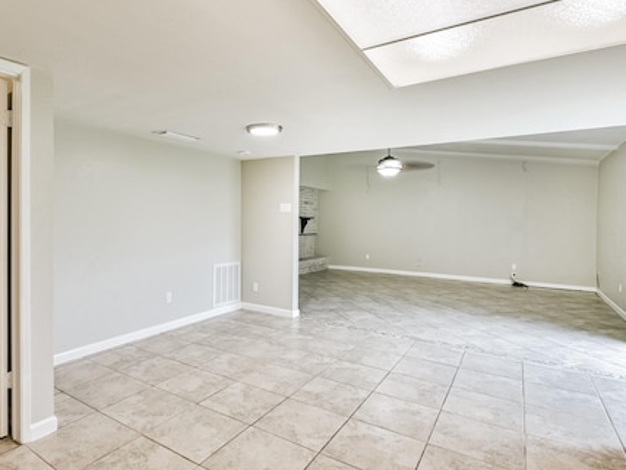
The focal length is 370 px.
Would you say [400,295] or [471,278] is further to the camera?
[471,278]

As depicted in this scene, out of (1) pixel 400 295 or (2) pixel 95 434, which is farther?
(1) pixel 400 295

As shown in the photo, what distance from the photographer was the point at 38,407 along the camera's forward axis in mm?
2024

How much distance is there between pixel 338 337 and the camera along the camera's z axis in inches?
173

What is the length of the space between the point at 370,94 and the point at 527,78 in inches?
34.8

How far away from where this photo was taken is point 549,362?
402 centimetres

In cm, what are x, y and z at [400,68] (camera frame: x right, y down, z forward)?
(46, -93, 213)

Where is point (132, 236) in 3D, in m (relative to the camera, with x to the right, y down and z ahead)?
(-1.97, 0.02, 3.71)

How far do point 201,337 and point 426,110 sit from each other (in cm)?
319

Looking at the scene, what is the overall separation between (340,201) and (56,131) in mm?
7637

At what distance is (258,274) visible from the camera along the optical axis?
5316 mm

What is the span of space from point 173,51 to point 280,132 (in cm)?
184

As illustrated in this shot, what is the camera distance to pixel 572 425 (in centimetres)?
281

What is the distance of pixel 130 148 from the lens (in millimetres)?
3633

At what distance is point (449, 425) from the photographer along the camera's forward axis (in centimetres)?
266

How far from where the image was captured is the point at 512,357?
4093 mm

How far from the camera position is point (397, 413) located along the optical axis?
2753 mm

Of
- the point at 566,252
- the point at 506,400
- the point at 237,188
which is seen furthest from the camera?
the point at 566,252

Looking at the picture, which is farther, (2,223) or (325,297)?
(325,297)

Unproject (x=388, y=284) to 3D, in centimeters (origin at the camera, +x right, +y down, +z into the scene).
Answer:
(147, 102, 802)

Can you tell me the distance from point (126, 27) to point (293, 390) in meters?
2.70

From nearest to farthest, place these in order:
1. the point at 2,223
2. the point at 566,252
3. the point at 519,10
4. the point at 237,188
the point at 519,10 < the point at 2,223 < the point at 237,188 < the point at 566,252

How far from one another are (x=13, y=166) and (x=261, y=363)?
2555mm
